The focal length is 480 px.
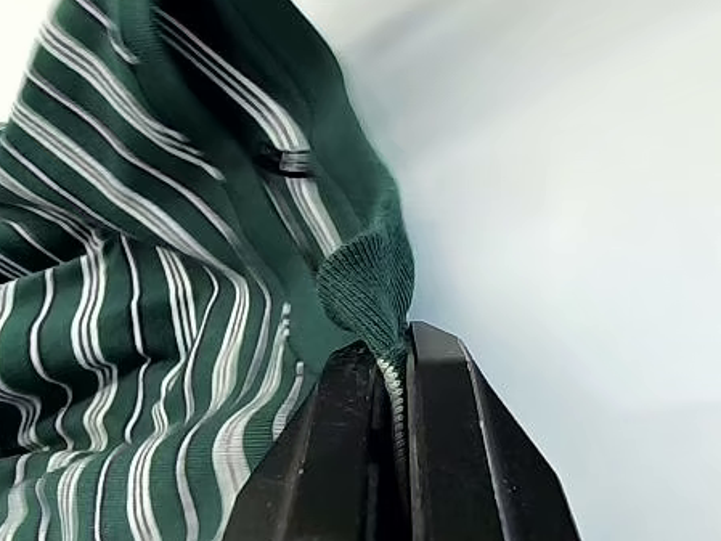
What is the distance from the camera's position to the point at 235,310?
0.475 ft

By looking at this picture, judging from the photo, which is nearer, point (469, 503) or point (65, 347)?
point (469, 503)

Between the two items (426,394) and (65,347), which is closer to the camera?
(426,394)

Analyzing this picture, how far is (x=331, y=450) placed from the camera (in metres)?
0.060

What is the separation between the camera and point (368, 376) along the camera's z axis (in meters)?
0.072

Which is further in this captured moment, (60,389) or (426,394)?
(60,389)

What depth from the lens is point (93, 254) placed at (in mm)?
162

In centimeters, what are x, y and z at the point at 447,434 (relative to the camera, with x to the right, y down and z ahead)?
(1.1, 2.1, 6.1)

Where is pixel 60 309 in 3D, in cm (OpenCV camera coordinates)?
(-9.4, 1.2, 15.4)

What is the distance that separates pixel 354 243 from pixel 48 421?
0.128 meters

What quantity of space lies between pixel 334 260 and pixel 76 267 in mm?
114

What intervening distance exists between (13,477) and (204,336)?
0.074m

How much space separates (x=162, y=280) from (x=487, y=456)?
0.407 feet

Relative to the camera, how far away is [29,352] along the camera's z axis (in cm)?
14.7

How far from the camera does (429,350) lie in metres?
0.074

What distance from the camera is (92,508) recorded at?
119 mm

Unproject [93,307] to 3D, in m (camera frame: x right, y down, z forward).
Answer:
(-0.083, 0.012, 0.153)

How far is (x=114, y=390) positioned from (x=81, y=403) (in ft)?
0.042

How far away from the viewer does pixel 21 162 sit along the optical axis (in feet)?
0.484

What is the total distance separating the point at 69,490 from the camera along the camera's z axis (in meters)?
0.128

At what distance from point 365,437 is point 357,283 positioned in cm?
3.0
